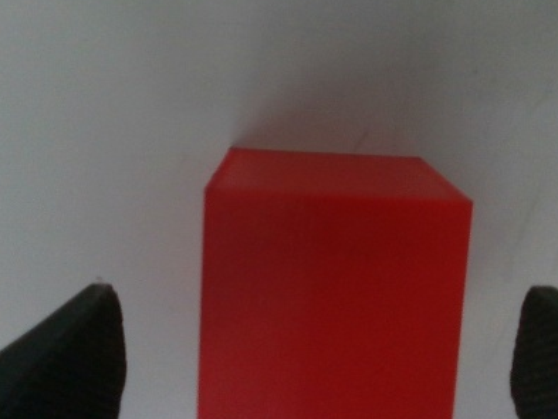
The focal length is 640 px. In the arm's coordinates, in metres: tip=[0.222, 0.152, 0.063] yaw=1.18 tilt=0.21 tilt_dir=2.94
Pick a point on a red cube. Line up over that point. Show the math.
Red cube: at (334, 290)
Spot straight below the gripper: (318, 334)
Gap right in the picture: about 0.003 m
Gap up in the picture: about 0.009 m
Picture right, in the arm's axes = (cos(yaw), sin(yaw)) = (cos(1.18), sin(1.18)) = (0.381, 0.925)
Picture up, in the arm's axes = (-sin(yaw), cos(yaw)) = (-0.925, 0.381)
Move = gap right * picture right + gap up * picture up = 0.003 * (0.381, 0.925) + 0.009 * (-0.925, 0.381) = (-0.007, 0.006) m
Target = tip + move = (0.222, 0.152) + (-0.007, 0.006) = (0.215, 0.158) m
Distance to move = sqrt((-0.007)^2 + 0.006^2) = 0.009 m
Already lined up (within 0.02 m)? 0.009 < 0.02, so yes
